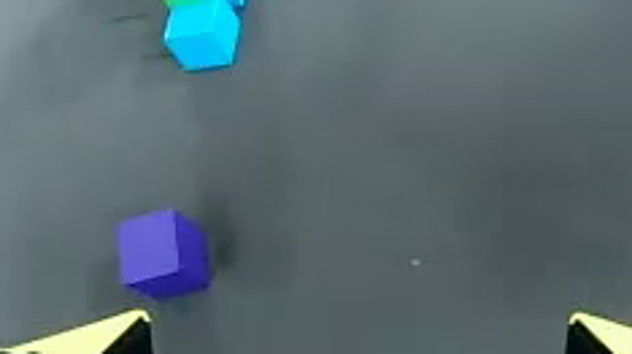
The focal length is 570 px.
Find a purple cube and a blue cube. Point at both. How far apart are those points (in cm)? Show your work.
Purple cube: pixel (163, 249), depth ≈ 23.0 cm
Blue cube: pixel (201, 33), depth ≈ 29.2 cm
Difference in the image plane ≈ 10.1 cm
Depth difference = 29.2 - 23.0 = 6.2 cm
Distance = sqrt(difference in the image plane^2 + depth difference^2) = sqrt(10.1^2 + 6.2^2) = 11.9 cm
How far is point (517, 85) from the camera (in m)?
0.27
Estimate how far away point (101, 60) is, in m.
0.34
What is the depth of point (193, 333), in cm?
23.9
